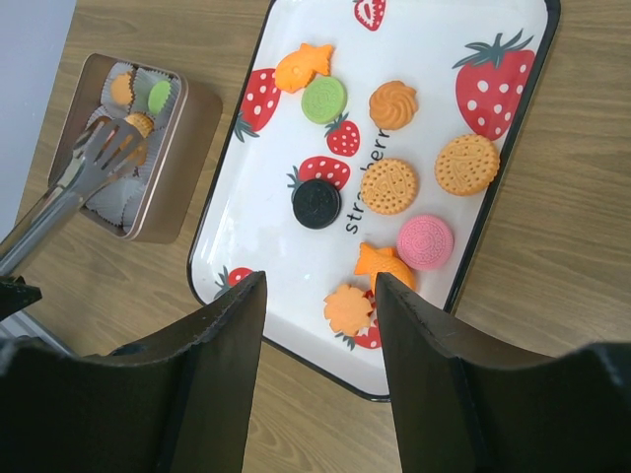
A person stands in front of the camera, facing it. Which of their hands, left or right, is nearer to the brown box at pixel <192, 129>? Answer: Right.
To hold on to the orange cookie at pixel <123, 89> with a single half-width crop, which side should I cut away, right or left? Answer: Right.
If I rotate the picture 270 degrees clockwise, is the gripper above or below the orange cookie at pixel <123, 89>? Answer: Above.
